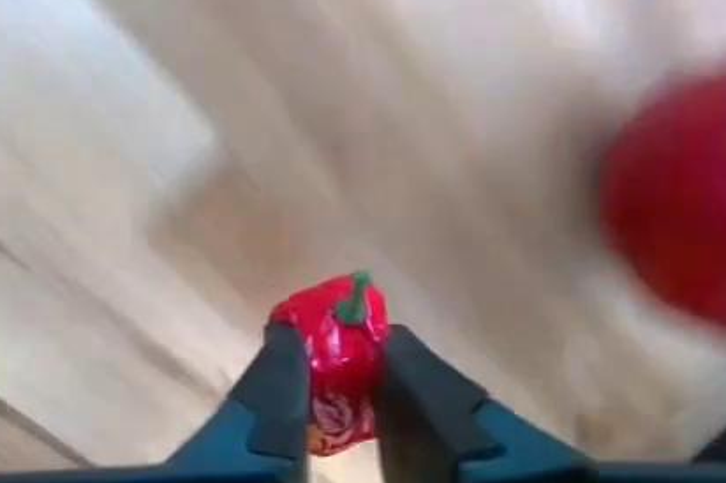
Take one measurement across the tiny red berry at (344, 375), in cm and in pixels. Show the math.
Real size: about 2.9 cm
Opposite edges: (318, 284), (364, 441)
Size in the image = sqrt((364 - 318)^2 + (441 - 284)^2) = 164 px
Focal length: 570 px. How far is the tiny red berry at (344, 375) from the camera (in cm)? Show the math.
Depth = focal length * real size / size in the image = 570 * 2.9 / 164 = 10.1 cm
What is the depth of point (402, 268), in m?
0.165
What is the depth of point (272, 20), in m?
0.139
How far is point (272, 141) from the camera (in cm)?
14.7
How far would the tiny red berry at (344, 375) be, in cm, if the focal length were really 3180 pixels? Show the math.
Depth = focal length * real size / size in the image = 3180 * 2.9 / 164 = 56.2 cm
